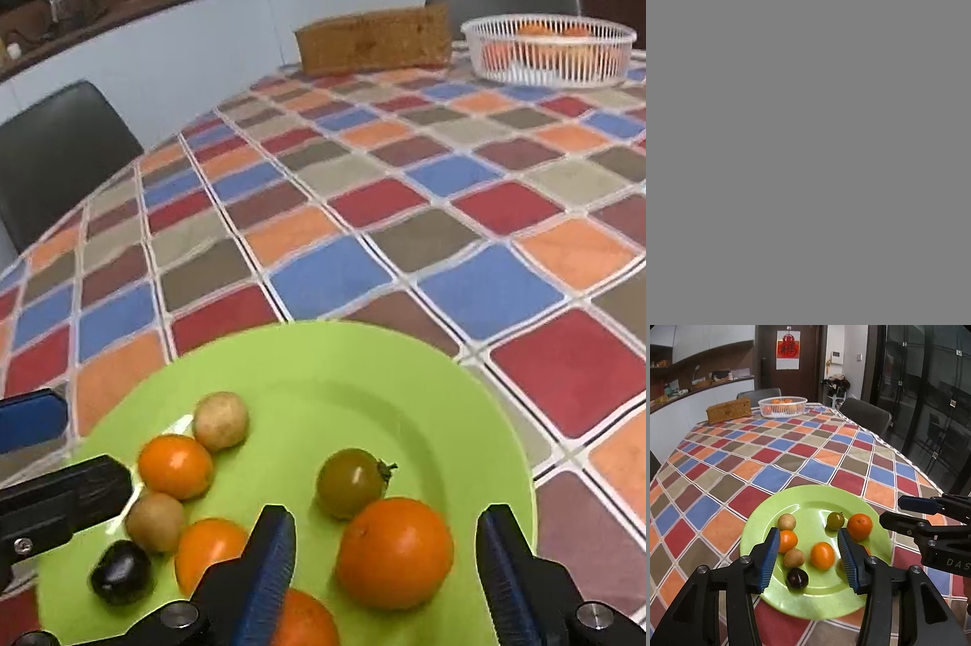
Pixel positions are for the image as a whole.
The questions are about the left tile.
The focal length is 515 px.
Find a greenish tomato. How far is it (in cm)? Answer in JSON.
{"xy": [351, 483], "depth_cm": 19.1}
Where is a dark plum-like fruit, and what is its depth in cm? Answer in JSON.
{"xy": [121, 573], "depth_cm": 17.5}
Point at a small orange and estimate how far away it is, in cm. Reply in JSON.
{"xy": [176, 466], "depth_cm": 20.5}
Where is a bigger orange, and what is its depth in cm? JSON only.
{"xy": [395, 553], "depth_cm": 15.7}
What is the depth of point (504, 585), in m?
0.09
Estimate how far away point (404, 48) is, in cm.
71.0
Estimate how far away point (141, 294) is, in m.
0.36
